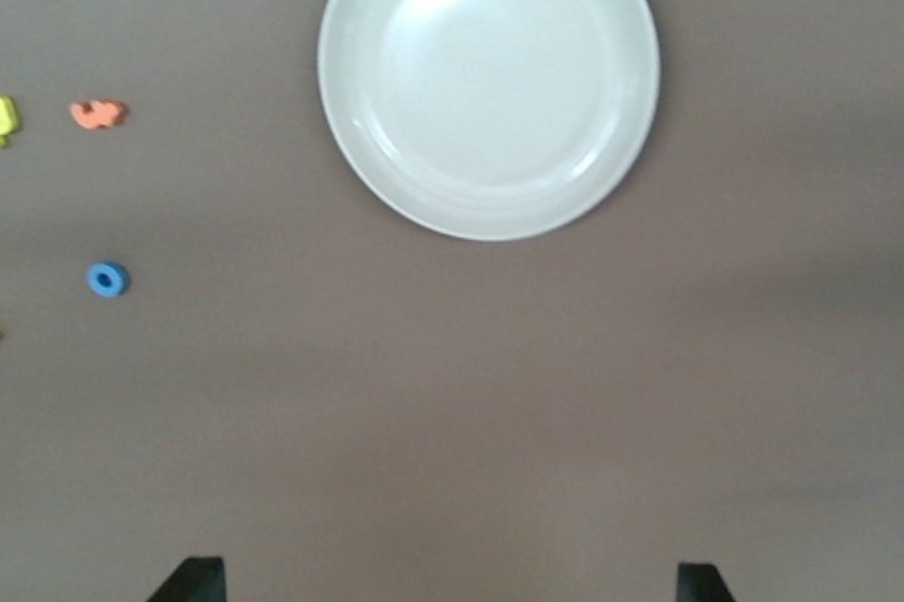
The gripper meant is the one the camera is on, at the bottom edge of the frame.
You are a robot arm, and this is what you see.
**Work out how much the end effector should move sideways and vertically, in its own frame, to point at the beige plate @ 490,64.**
0.3 centimetres right and 16.6 centimetres up

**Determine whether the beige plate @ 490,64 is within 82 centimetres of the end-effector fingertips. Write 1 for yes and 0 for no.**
1

